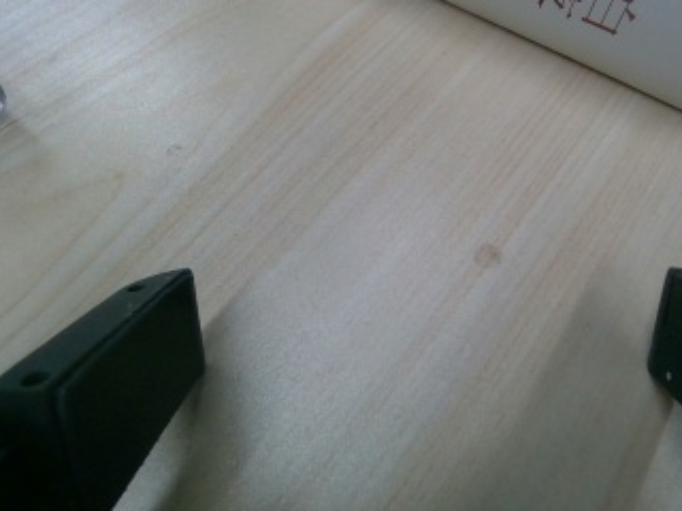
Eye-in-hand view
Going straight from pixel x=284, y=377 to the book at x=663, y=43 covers 12.3 cm.
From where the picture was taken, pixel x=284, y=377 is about 9.6 cm away.
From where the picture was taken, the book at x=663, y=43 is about 11.0 cm away.
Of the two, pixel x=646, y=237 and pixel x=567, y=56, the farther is pixel x=567, y=56.
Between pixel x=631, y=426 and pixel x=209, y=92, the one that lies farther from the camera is pixel x=209, y=92.
